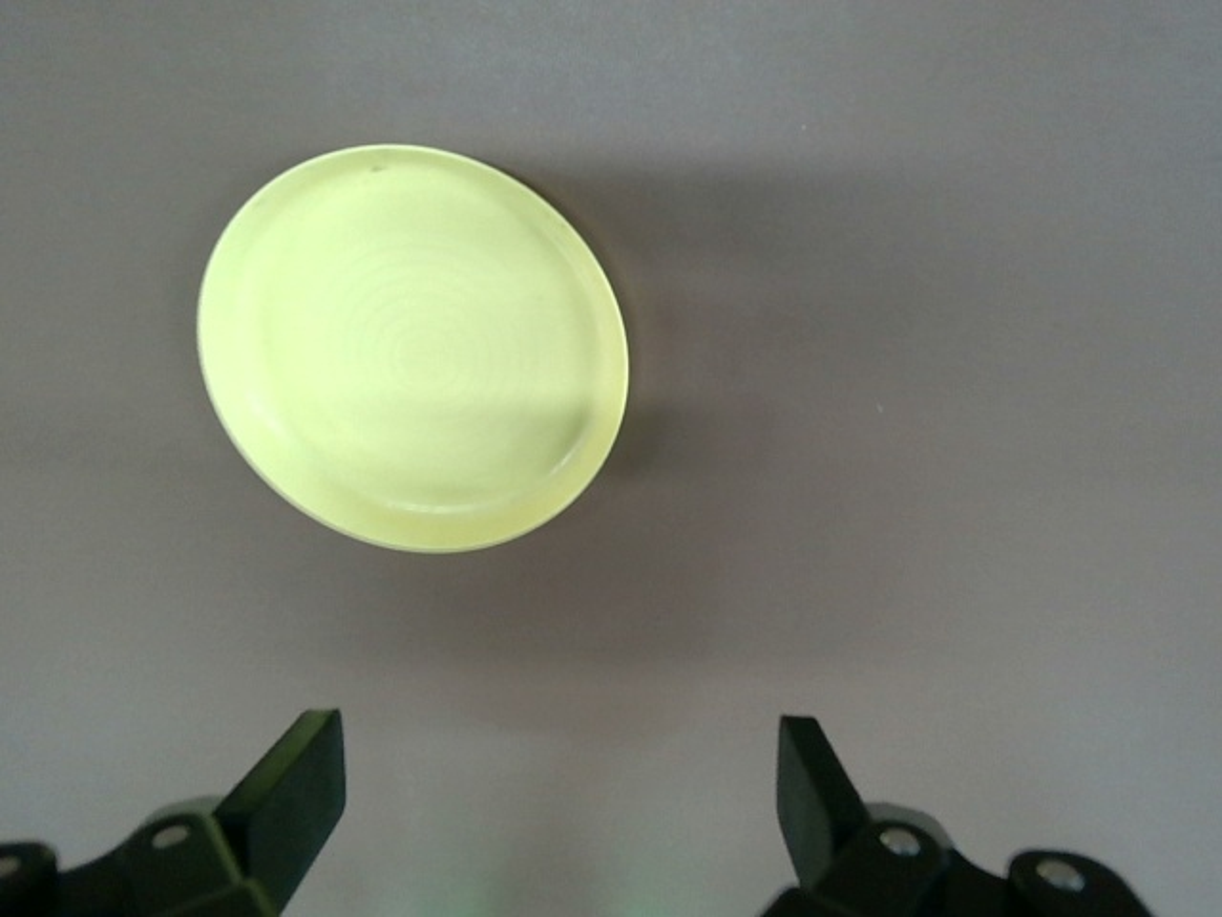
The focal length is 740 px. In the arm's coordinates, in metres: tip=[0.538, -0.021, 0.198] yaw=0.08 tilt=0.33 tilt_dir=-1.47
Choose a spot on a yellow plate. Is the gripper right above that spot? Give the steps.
Yellow plate: pixel (411, 348)
Going straight down, the gripper lands at: (583, 405)
Offset right in the image ≈ -0.078 m
Offset up in the image ≈ 0.027 m
Image right, in the arm's axes = (cos(yaw), sin(yaw)) = (cos(0.08), sin(0.08)) = (0.997, 0.080)
Image up, in the arm's axes = (-sin(yaw), cos(yaw)) = (-0.080, 0.997)
Move = offset right × image right + offset up × image up = -0.078 × (0.997, 0.080) + 0.027 × (-0.080, 0.997) = (-0.080, 0.021) m
Target = tip + move = (0.538, -0.021) + (-0.080, 0.021) = (0.458, 0.000) m
Distance to move = √((-0.080)² + 0.021²) = 0.083 m
Lined up (within 0.02 m)? 0.083 ≥ 0.02, so no
